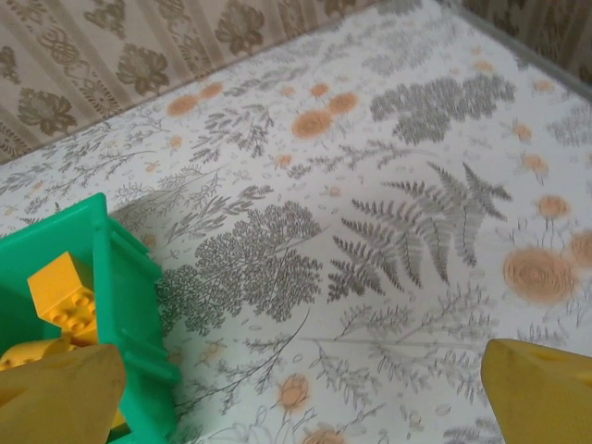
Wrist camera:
Input: At what distance from the camera does the spot at (x=479, y=265) appear?
a. 246 millimeters
b. 437 millimeters
Output: a. 246 millimeters
Input: The spot at (x=377, y=225) vs the spot at (x=280, y=415), which is nearer the lens?
a. the spot at (x=377, y=225)
b. the spot at (x=280, y=415)
Output: b. the spot at (x=280, y=415)
Input: Distance between the spot at (x=377, y=225) and the spot at (x=365, y=169) please
a. 60 millimeters
b. 35 millimeters
c. 103 millimeters
Output: a. 60 millimeters
Input: Is the spot at (x=365, y=169) set back farther from the camera than the spot at (x=144, y=177)?
a. Yes
b. No
Output: b. No
